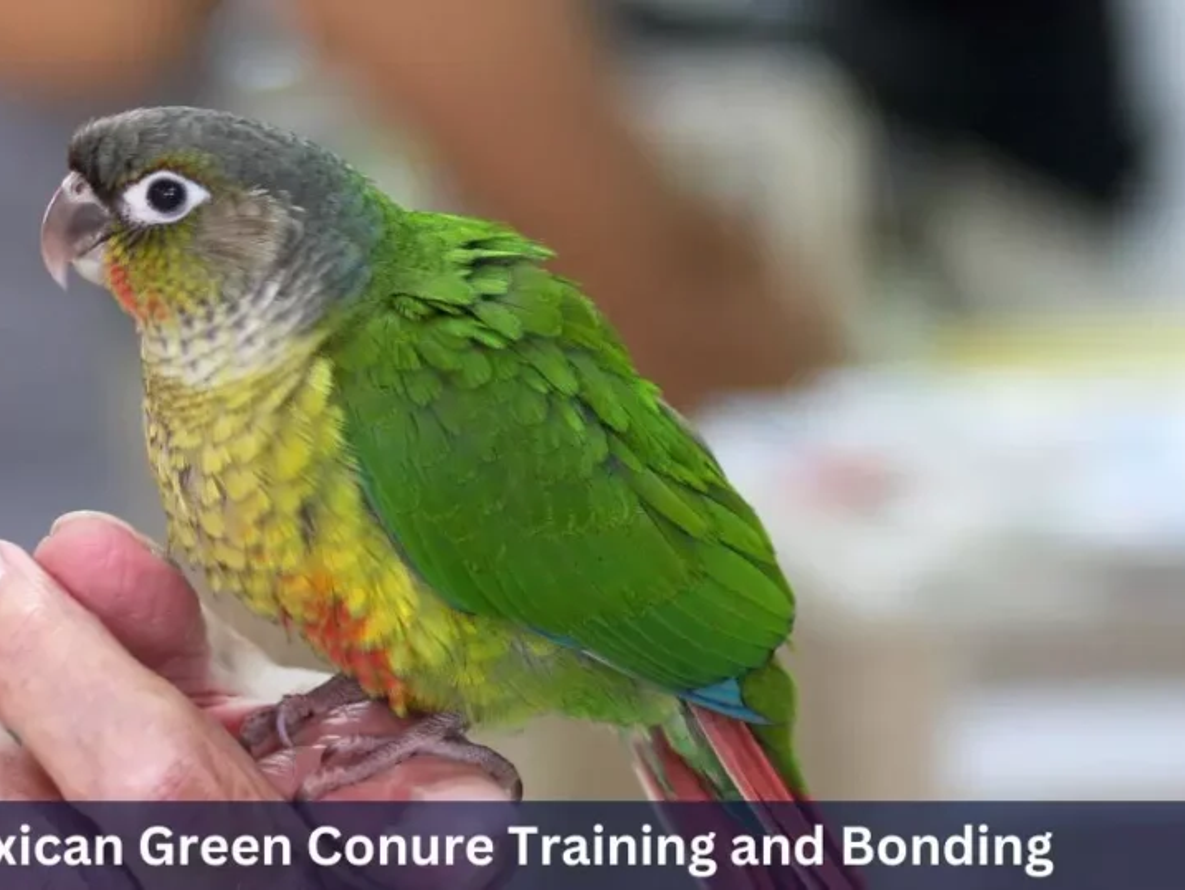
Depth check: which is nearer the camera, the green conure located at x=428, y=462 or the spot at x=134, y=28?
The green conure located at x=428, y=462.
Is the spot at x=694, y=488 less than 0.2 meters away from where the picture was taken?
No.
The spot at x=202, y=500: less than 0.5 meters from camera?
Yes.
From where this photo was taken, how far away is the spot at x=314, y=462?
0.247 meters.
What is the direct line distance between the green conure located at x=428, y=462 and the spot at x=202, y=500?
0.032 meters.
